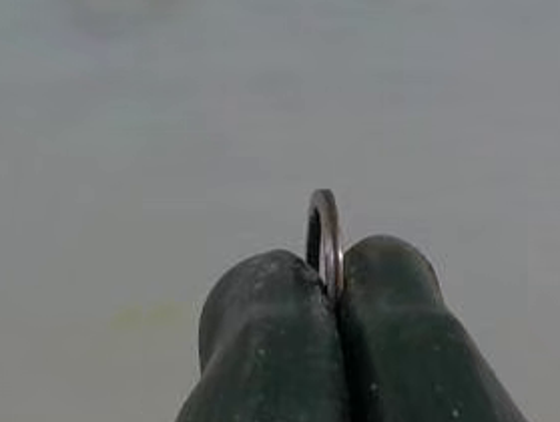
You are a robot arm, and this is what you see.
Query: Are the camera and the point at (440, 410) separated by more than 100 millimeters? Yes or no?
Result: no
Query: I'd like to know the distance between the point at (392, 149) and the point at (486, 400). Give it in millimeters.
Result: ~337 millimeters
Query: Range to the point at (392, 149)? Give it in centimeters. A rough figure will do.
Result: ~40 centimeters
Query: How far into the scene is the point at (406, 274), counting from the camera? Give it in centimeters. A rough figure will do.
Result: ~9 centimeters
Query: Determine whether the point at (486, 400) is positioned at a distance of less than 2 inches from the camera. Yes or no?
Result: no
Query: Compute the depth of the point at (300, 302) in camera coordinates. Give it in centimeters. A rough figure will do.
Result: ~8 centimeters
